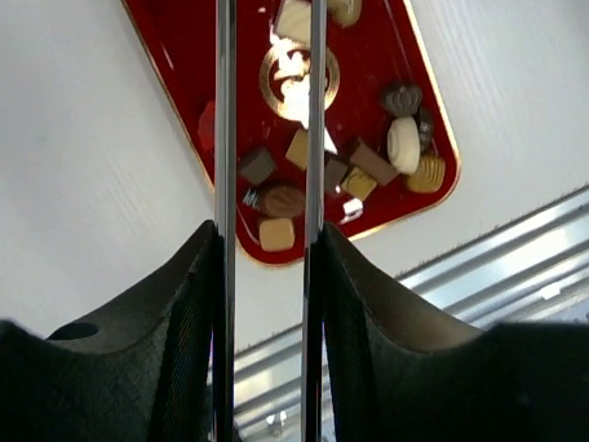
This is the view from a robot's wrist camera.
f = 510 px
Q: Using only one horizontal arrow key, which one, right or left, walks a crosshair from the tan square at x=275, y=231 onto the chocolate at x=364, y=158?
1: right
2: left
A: 1
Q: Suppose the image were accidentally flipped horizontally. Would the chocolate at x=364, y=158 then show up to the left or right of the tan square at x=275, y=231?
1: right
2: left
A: 2
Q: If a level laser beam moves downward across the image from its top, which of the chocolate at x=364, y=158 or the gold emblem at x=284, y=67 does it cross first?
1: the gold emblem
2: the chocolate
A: 1
